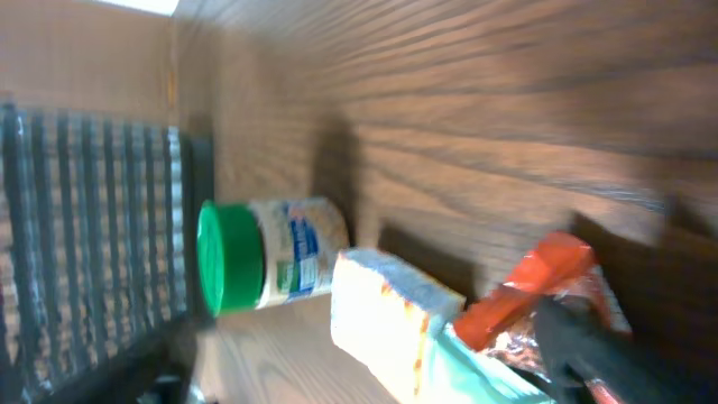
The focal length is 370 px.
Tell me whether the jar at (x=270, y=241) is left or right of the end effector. left
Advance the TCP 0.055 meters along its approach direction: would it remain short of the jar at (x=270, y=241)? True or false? true
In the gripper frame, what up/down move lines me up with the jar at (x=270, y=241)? 0.037 meters down
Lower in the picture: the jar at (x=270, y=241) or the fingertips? the fingertips
